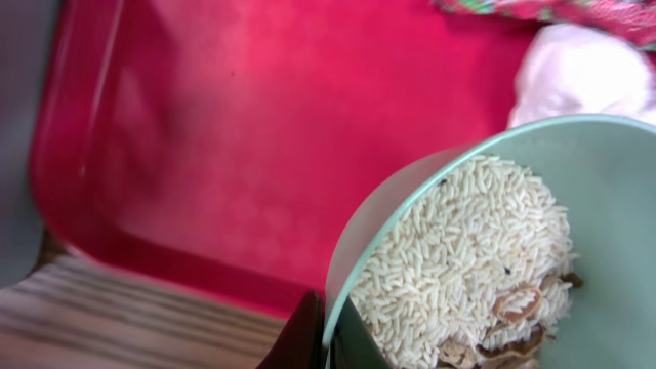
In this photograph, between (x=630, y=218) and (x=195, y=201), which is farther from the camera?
(x=195, y=201)

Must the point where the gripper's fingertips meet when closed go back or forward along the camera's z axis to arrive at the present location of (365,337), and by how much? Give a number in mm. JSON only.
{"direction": "back", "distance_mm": 30}

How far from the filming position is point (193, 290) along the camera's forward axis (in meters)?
0.16

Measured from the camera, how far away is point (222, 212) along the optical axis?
17.1cm

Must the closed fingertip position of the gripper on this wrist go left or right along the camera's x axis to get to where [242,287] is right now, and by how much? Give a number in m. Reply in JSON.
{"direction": "left", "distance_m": 0.042}

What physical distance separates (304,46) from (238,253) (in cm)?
11.1

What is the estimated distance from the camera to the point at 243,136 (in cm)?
16.8

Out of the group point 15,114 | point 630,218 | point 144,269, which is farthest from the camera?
point 144,269

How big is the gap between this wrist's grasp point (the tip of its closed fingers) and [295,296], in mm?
84

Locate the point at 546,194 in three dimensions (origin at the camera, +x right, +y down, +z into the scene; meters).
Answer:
(0.073, 0.004, 0.108)

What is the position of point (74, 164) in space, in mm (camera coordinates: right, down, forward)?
(-123, -9, 161)

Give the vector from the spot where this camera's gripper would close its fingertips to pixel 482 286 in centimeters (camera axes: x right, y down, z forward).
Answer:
(5.2, -0.1, 1.4)

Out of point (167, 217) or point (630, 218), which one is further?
point (167, 217)

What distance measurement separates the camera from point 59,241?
0.555 ft

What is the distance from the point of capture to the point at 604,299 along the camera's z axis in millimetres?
111

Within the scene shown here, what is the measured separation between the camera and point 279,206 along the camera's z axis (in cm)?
17.3

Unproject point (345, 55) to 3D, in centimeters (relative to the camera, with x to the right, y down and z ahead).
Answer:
(1.1, -6.4, 16.7)

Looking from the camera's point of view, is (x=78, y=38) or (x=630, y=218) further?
(x=78, y=38)

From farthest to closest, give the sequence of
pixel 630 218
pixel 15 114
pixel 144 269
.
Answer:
pixel 144 269 > pixel 15 114 > pixel 630 218

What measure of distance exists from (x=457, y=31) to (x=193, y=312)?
20.1cm

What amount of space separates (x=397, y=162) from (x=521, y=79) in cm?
7.1

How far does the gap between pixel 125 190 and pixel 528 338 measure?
187 mm

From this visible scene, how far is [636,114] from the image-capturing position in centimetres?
14.6

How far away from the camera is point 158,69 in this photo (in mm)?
162

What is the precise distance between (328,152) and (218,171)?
57mm

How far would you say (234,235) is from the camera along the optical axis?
0.568 ft
